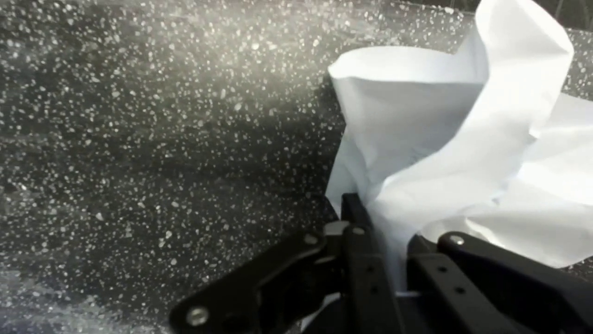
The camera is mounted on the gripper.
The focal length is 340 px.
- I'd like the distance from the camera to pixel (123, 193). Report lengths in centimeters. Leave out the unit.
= 19.1
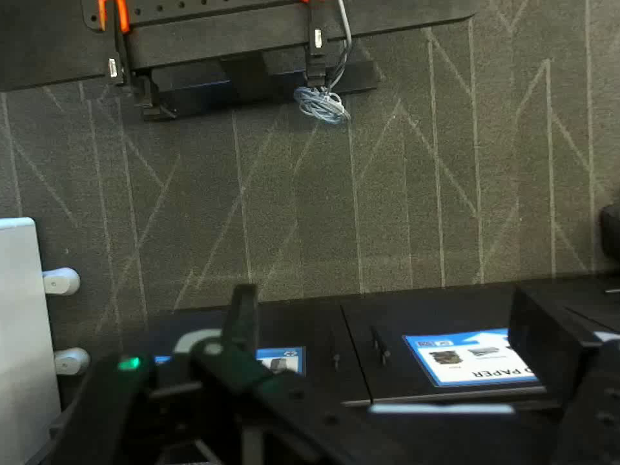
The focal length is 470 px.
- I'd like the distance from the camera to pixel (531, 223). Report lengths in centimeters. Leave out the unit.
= 91.4
